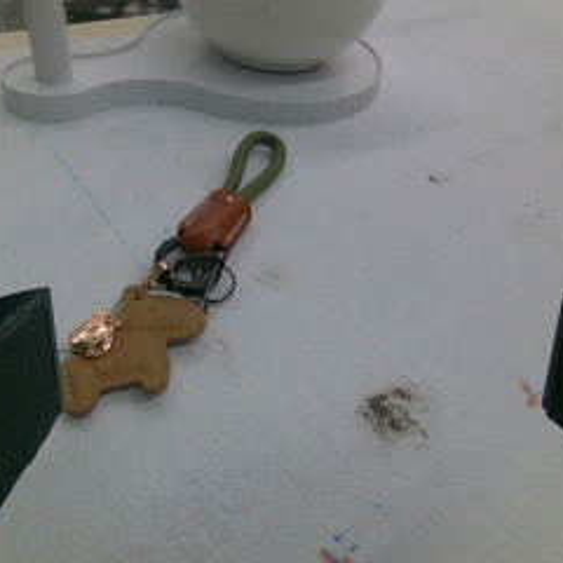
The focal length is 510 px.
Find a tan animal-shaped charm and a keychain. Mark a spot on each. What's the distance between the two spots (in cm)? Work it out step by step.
Tan animal-shaped charm: pixel (163, 320), depth ≈ 18.7 cm
Keychain: pixel (120, 341), depth ≈ 18.0 cm
Difference in the image plane ≈ 1.5 cm
Depth difference = 18.7 - 18.0 = 0.7 cm
Total distance = √(difference in the image plane² + depth difference²) = √(1.5² + 0.7²) = 1.7 cm
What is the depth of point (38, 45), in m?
0.28
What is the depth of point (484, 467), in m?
0.17
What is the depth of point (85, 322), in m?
0.18
